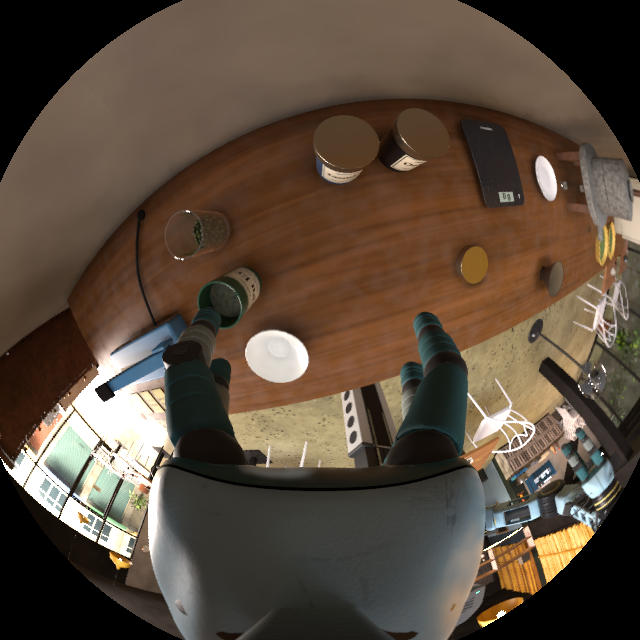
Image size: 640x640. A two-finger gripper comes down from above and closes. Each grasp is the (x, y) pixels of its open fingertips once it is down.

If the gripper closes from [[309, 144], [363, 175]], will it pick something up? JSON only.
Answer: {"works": true}

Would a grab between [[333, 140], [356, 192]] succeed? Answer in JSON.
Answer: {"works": false, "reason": "finger_hits_object"}

